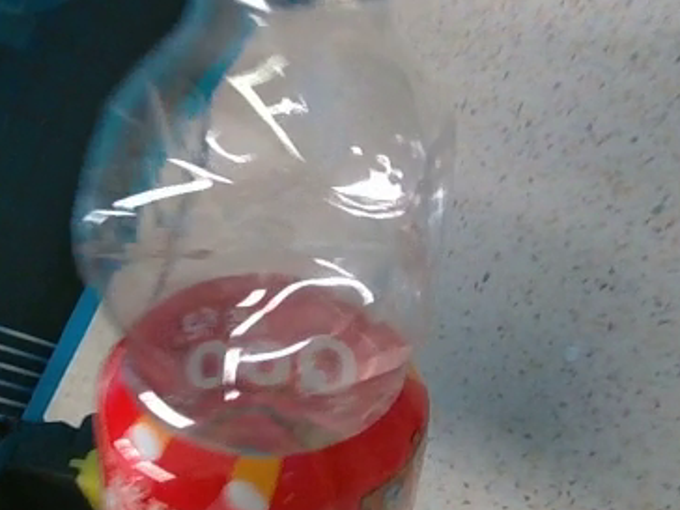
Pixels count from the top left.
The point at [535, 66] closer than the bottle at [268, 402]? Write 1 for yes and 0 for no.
0
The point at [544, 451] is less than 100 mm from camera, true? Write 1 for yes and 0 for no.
0
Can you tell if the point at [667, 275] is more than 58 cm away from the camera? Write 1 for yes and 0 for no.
0
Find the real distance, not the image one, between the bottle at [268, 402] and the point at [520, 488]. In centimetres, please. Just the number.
23.8
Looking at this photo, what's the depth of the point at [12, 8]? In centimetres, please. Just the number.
62.5
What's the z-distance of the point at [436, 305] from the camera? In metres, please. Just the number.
0.391
